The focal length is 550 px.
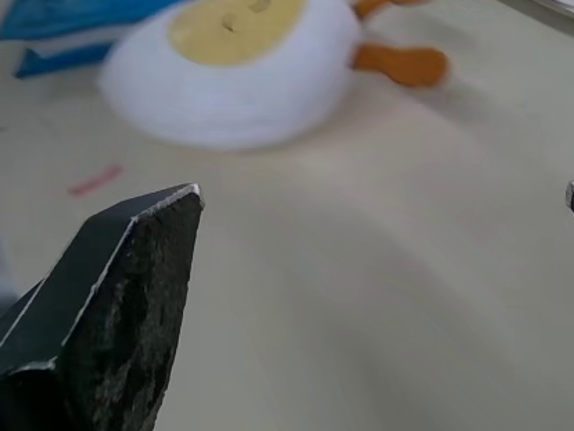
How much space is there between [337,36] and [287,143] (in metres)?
0.05

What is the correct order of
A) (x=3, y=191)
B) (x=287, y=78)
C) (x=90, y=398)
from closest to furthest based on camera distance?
1. (x=90, y=398)
2. (x=287, y=78)
3. (x=3, y=191)

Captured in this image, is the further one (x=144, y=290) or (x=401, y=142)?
(x=401, y=142)

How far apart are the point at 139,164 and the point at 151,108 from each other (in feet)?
0.10

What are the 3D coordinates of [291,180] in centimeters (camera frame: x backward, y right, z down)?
(-19.4, 0.2, -1.3)

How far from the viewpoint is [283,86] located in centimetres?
17.6

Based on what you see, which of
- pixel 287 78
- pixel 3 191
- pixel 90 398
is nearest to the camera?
pixel 90 398

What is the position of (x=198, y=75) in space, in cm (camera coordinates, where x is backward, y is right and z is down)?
(-18.1, -3.0, -4.7)

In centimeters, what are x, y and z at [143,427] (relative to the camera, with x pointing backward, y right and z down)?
(-7.5, -1.9, 2.8)

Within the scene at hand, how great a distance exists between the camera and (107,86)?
0.20m

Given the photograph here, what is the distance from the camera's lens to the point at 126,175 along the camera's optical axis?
0.693 ft

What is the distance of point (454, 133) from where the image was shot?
18.8 cm

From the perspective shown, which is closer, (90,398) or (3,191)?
(90,398)

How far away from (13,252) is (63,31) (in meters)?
0.11

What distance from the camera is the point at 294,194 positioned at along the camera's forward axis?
19.0 cm

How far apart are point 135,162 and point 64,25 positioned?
3.22 inches

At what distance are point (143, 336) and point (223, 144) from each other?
0.404 ft

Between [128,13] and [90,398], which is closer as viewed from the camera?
[90,398]

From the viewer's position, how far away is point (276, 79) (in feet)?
0.57

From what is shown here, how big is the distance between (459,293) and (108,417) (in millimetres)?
104

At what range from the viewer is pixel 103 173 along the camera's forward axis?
0.21 meters

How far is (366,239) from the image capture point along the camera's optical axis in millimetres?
170

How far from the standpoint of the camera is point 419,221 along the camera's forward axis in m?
0.17
